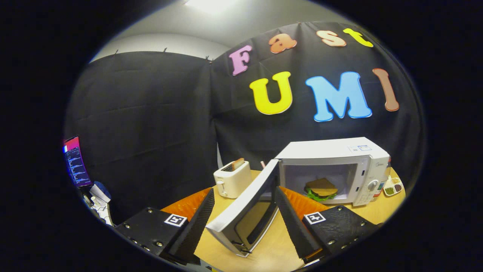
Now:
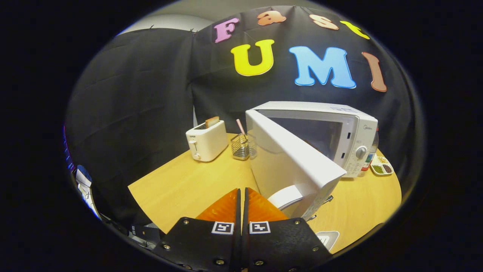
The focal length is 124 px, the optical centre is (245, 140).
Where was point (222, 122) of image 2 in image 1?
[247, 163]
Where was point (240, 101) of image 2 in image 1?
[263, 139]
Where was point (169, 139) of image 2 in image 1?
[194, 173]
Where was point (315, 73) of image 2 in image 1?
[333, 107]
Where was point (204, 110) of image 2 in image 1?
[228, 147]
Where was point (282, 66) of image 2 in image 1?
[301, 101]
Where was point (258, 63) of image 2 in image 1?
[277, 100]
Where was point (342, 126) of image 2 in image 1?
[357, 166]
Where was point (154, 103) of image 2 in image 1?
[179, 138]
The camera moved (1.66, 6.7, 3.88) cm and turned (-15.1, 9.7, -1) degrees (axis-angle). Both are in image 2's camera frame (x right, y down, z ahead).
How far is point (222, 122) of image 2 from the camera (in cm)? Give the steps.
Match in image 1: (247, 163)
Lens distortion: small
Without the rotation = (247, 163) rotated by (15.1, -9.7, 1) degrees = (226, 130)
Shift in y = 130 - 122 = 8 px, too small to triangulate
Estimated depth ≈ 61.2 cm
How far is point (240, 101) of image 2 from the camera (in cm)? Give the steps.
Match in image 1: (263, 139)
Lens distortion: too large to triangulate
Estimated depth ≈ 78.1 cm
